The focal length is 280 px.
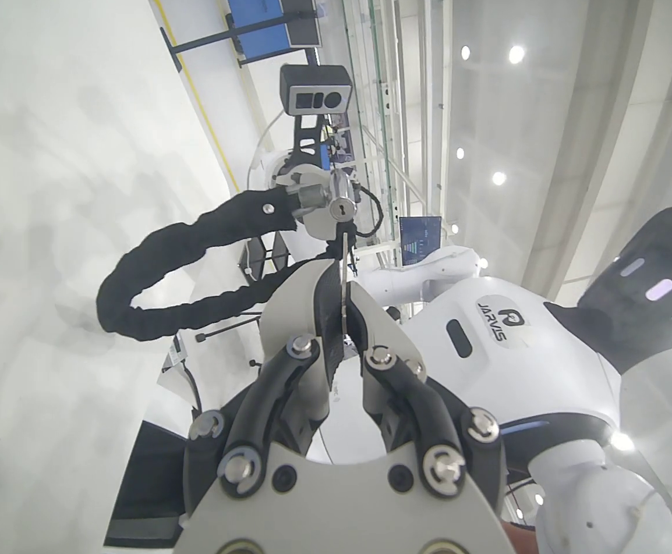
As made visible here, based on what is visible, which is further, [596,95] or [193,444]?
[596,95]

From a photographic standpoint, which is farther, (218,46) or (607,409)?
(218,46)

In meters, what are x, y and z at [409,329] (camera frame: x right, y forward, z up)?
(0.129, 0.489, -0.093)

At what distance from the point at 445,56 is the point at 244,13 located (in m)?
2.449

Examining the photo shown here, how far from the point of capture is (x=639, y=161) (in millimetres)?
2440

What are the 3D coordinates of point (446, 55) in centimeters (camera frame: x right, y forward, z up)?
(141.8, 342.2, 284.3)

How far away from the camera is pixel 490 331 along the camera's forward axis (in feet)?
1.258

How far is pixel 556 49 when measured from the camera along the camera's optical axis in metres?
2.422

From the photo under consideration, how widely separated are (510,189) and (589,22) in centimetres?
174.0

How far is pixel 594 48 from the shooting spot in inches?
87.06

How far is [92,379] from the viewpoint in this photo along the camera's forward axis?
25.0cm

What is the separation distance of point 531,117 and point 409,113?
1.798 m

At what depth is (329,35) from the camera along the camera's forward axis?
3.656 m

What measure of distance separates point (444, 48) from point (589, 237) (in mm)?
2895

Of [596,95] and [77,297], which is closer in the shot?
[77,297]

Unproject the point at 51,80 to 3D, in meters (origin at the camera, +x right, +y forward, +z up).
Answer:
(-0.290, 0.259, 0.201)

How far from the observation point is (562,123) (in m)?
2.639

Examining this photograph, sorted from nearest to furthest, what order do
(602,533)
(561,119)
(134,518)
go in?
(602,533), (134,518), (561,119)

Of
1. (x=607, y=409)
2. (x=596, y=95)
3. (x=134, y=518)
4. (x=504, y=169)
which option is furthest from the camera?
(x=504, y=169)

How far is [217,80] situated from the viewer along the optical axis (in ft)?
8.848

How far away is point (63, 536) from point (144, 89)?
1.815 ft

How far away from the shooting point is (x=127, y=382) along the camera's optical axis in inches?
11.35

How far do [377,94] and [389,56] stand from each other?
20.32 inches
